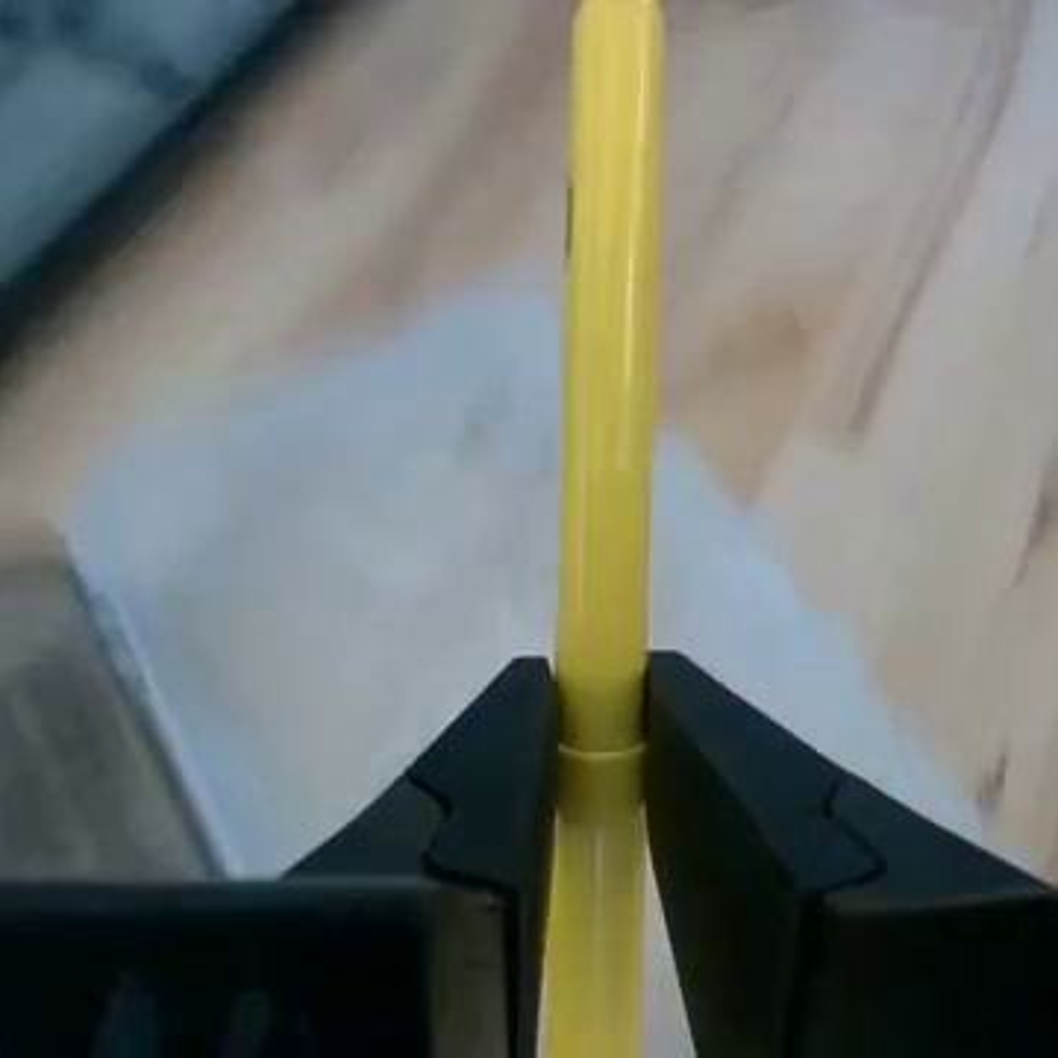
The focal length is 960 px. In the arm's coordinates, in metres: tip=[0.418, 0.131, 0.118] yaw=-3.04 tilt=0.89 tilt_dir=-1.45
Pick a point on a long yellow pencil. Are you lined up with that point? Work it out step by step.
Long yellow pencil: pixel (606, 383)
Where the gripper would land if lowered vertically: (605, 705)
Error right in the image ≈ -0.001 m
Error up in the image ≈ 0.022 m
Image right, in the arm's axes = (cos(yaw), sin(yaw)) = (cos(-3.04), sin(-3.04)) = (-0.995, -0.101)
Image up, in the arm's axes = (-sin(yaw), cos(yaw)) = (0.101, -0.995)
Move = error right × image right + error up × image up = -0.001 × (-0.995, -0.101) + 0.022 × (0.101, -0.995) = (0.003, -0.022) m
Goal = tip + move = (0.418, 0.131) + (0.003, -0.022) = (0.421, 0.109) m
Distance to move = √(0.003² + (-0.022)²) = 0.022 m
Lined up (within 0.02 m)? 0.022 ≥ 0.02, so no
